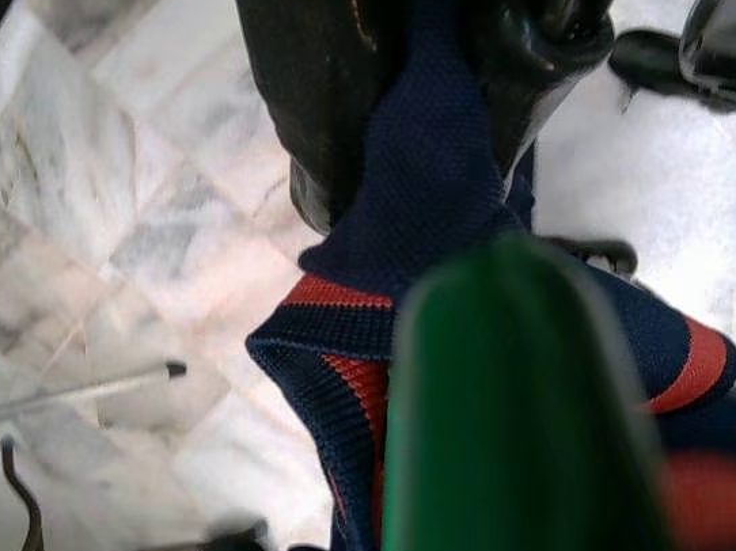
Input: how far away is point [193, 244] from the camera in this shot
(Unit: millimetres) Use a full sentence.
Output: The distance between the lens and point [193, 244] is 911 mm.
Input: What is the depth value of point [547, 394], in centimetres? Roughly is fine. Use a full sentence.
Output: From the lens, point [547, 394] is about 7 cm away.
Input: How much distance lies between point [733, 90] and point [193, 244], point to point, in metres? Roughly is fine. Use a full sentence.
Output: Taking depth into account, point [733, 90] and point [193, 244] are 0.77 m apart.
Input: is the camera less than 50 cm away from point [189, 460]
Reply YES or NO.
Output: NO
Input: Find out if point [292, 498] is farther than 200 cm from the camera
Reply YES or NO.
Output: NO
